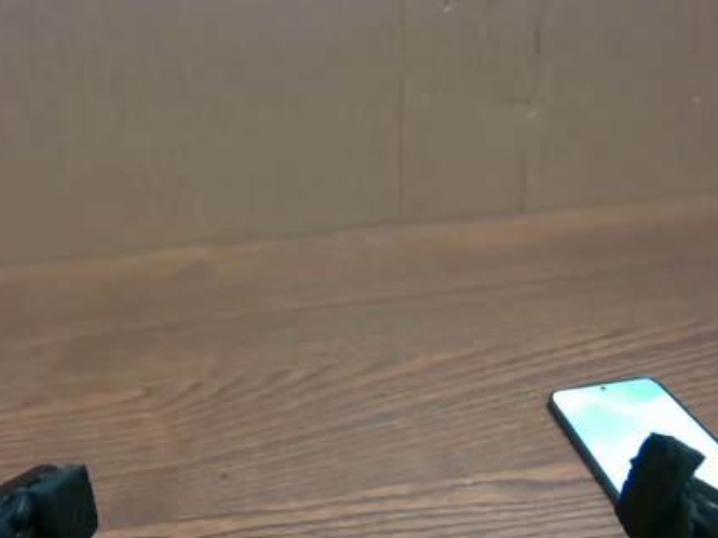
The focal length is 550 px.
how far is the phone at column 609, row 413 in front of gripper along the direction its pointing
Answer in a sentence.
The approach depth from the fingertips to the phone at column 609, row 413 is about 20.2 centimeters.
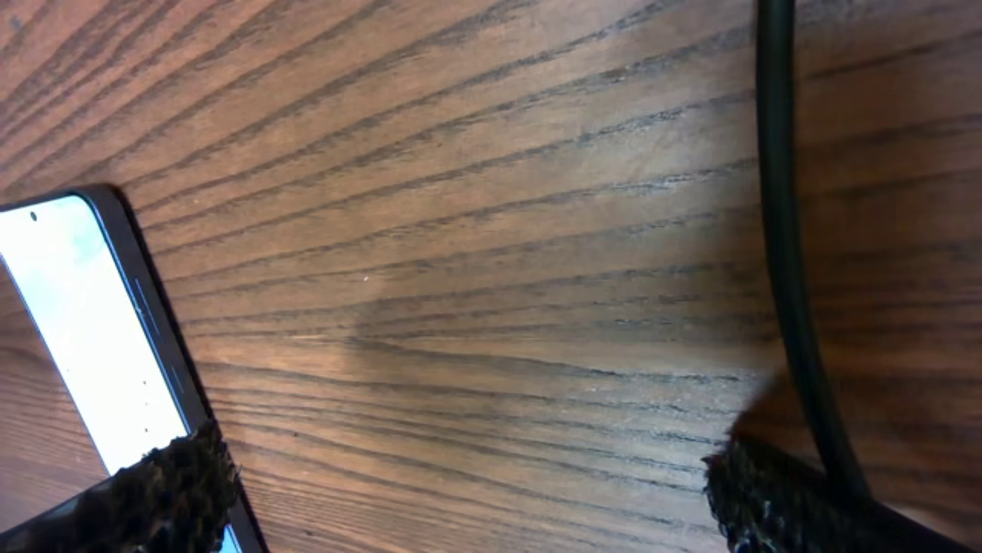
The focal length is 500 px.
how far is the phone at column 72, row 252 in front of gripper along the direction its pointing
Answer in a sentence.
The approach depth from the fingertips to the phone at column 72, row 252 is about 7.3 centimeters.
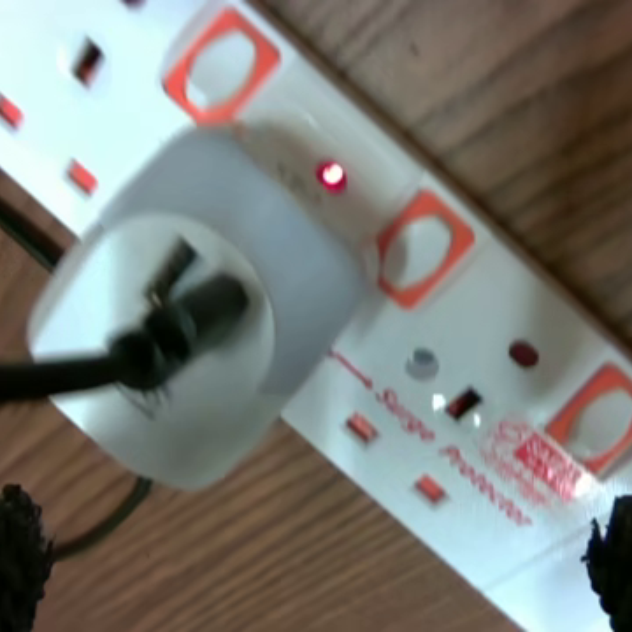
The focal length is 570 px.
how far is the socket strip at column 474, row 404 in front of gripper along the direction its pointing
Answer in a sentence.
The approach depth from the fingertips to the socket strip at column 474, row 404 is about 3.4 centimeters.
